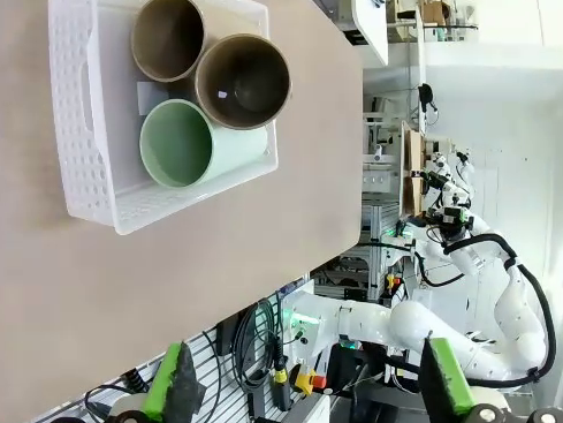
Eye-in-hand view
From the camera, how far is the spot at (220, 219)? 55.5 centimeters
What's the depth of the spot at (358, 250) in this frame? 269.3 centimeters
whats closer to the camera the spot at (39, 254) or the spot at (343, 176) the spot at (39, 254)
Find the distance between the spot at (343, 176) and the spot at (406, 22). 349.5 centimeters
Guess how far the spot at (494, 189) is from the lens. 439.7 centimeters
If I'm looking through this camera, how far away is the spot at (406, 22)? 382.2 centimeters
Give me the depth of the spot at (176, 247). 47.3 centimeters
